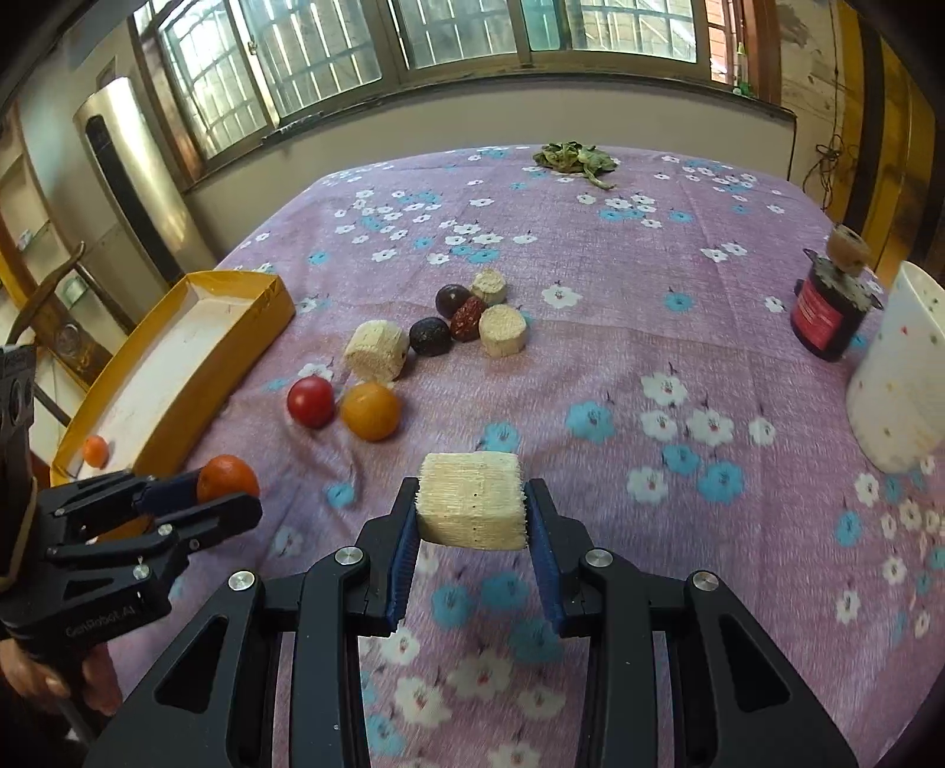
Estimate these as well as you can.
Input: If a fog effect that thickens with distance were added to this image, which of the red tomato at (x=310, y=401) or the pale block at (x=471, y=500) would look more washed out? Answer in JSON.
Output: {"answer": "the red tomato"}
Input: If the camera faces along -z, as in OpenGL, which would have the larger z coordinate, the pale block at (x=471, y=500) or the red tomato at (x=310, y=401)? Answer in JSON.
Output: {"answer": "the pale block"}
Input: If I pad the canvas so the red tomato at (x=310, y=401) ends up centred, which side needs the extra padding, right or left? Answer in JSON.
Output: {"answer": "left"}
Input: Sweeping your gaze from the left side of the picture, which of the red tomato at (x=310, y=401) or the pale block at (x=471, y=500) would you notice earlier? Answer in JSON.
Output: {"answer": "the red tomato"}
